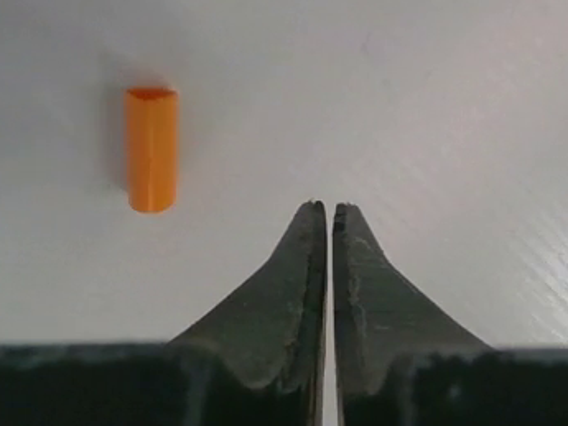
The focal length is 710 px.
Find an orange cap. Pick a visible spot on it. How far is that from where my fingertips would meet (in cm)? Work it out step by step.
Where the fingertips would meet: at (330, 218), depth ≈ 14.9 cm
Orange cap: at (152, 148), depth ≈ 17.7 cm
Ahead = object depth - fingertip depth = 17.7 - 14.9 = 2.8 cm
Right of the fingertips ≈ -4.5 cm
Down from the fingertips ≈ -1.4 cm
Total distance = sqrt(ahead^2 + right^2 + down^2) = sqrt(2.8^2 + (-4.5)^2 + (-1.4)^2) = 5.5 cm
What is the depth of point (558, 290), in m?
0.222
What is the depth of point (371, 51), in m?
0.186
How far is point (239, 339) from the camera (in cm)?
8.0
